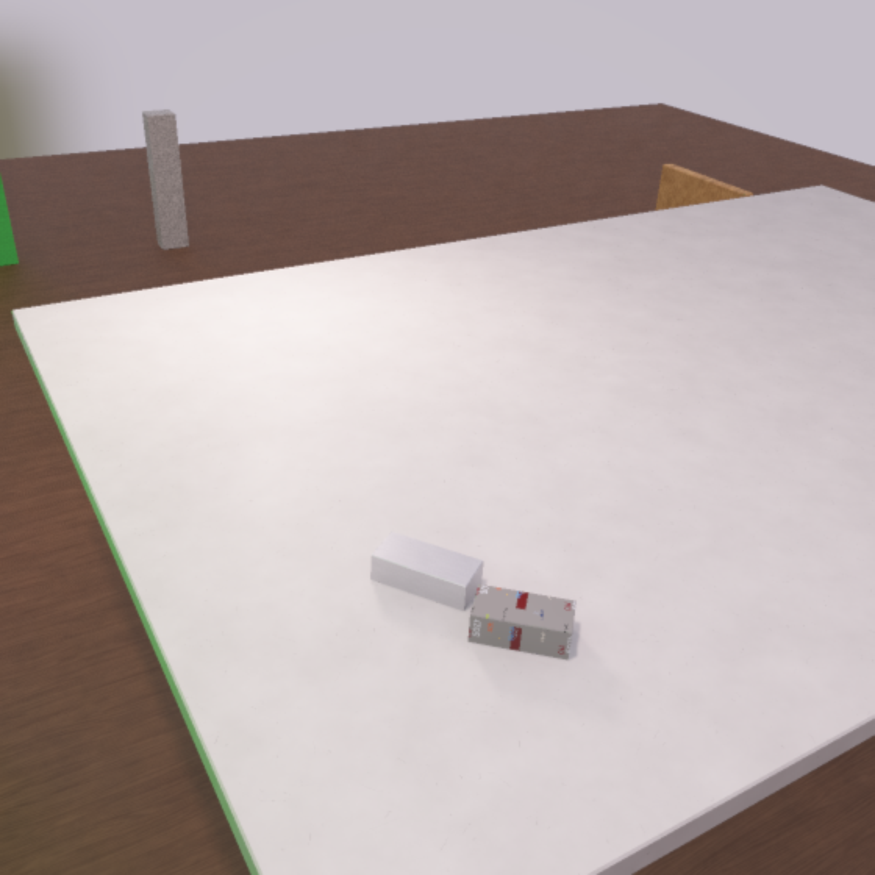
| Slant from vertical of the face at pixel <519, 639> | 0° |
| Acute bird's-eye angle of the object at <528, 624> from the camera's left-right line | 12° |
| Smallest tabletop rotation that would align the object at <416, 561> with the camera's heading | 67° |
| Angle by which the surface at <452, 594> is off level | 90° |
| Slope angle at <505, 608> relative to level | 0° |
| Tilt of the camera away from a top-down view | 59° |
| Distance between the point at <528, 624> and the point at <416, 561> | 5 inches |
